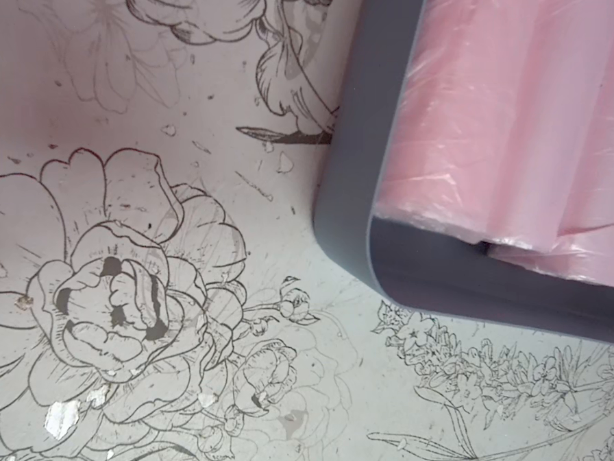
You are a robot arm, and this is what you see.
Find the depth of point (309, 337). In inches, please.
7.9

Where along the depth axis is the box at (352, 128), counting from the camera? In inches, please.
6.8

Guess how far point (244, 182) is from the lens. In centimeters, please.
17.3

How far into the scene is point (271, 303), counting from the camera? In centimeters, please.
18.7

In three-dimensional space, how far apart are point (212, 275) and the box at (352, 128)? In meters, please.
0.072

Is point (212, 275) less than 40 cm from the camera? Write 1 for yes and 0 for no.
1

